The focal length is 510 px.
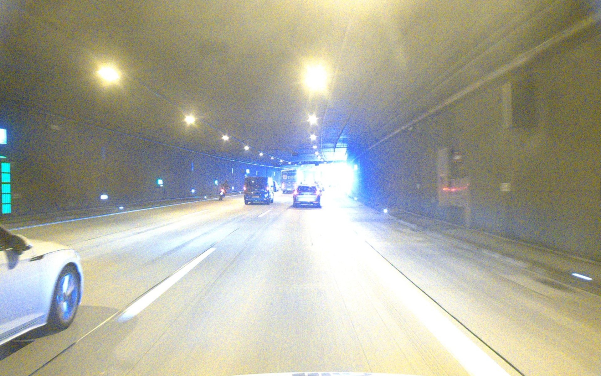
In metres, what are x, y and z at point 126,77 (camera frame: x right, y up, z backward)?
(-5.86, 3.36, -16.59)

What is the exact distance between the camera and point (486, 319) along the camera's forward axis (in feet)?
19.1

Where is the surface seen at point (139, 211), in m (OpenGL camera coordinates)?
(-9.07, -1.36, -27.61)

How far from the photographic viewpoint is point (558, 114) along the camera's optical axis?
33.7ft

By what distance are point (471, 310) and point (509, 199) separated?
24.2 ft

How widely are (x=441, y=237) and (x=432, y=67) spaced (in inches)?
209

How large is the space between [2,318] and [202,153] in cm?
4694

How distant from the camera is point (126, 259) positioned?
10.2 m

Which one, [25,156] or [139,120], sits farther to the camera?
[139,120]

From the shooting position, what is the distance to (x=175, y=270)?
8.90m

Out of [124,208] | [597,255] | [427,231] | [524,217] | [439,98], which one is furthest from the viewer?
[124,208]

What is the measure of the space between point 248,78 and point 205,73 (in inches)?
64.0

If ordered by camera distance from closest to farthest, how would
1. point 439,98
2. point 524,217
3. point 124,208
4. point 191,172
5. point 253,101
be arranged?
point 524,217
point 439,98
point 253,101
point 124,208
point 191,172

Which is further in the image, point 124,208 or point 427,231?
point 124,208

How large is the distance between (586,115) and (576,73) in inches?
33.1

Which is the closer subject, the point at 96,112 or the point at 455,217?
the point at 455,217

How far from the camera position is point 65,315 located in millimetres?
5833

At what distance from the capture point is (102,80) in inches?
685

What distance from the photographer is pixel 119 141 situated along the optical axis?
2980cm

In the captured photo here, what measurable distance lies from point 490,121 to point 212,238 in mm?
8342

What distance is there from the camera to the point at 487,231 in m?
14.4

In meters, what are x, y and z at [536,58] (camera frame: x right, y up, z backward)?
(5.10, 2.66, -11.19)

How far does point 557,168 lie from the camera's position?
10432 mm
